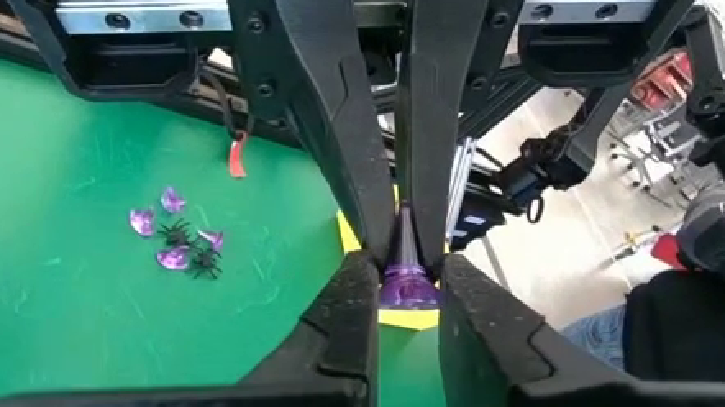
Estimate how far the point at (443, 79) lies from the small purple trinket near (405, 284) in the physical scene. -> ~1.9 in
Give me the depth of the small purple trinket near (405, 284). -> ~4.2 in
Looking at this photo, is the point at (579, 227) farther from the camera than the point at (113, 12)? -> yes
Measure how far the point at (576, 54) and the point at (478, 246) are from each other. -> ~99.2 in
How much is the distance from the point at (574, 256) to the point at (113, 12)? -> ~138.7 in
What is the depth value of the point at (478, 246)? -> ~103.8 in
dist the point at (51, 294) to the point at (579, 227)? -> ~149.5 in
Of the point at (576, 54) and the point at (51, 294), which one is farther from the camera? -> the point at (51, 294)
